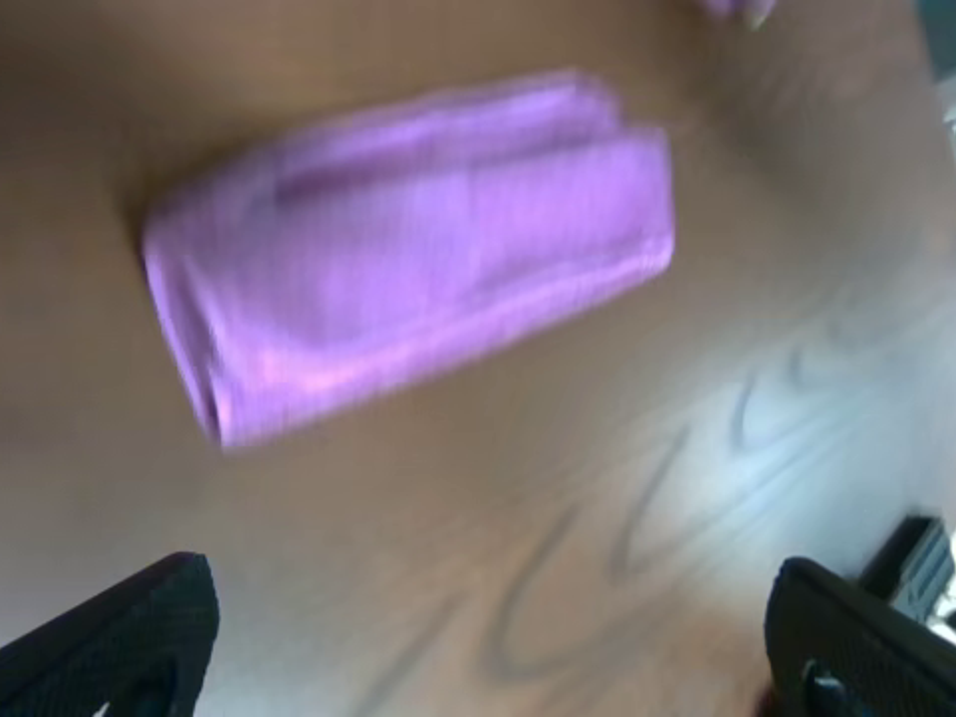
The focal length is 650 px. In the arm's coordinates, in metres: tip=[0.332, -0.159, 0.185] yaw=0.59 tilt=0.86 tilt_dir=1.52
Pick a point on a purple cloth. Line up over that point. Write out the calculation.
Purple cloth: pixel (403, 238)
Going straight down, the gripper lands at: (194, 524)
Error right in the picture ≈ 0.072 m
Error up in the picture ≈ 0.125 m
Picture right, in the arm's axes = (cos(yaw), sin(yaw)) = (cos(0.59), sin(0.59)) = (0.831, 0.556)
Picture up, in the arm's axes = (-sin(yaw), cos(yaw)) = (-0.556, 0.831)
Move = error right × picture right + error up × picture up = 0.072 × (0.831, 0.556) + 0.125 × (-0.556, 0.831) = (-0.010, 0.144) m
Target = tip + move = (0.332, -0.159) + (-0.010, 0.144) = (0.322, -0.015) m
Length of the move = √((-0.010)² + 0.144²) = 0.144 m
Lined up before the move (within 0.02 m)? 0.144 ≥ 0.02, so no
